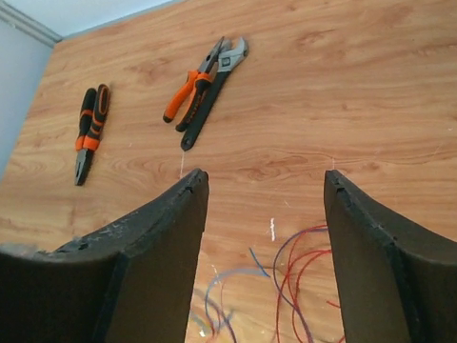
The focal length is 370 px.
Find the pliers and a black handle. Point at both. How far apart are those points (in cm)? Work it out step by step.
Pliers: pixel (95, 103), depth ≈ 69.2 cm
Black handle: pixel (195, 127), depth ≈ 54.9 cm
Offset across the image ≈ 22.1 cm
Depth offset = 69.2 − 54.9 = 14.3 cm
Total distance = √(offset across the image² + depth offset²) = √(22.1² + 14.3²) = 26.3 cm
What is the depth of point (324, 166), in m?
0.427
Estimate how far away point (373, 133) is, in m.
0.410
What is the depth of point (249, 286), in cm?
41.7
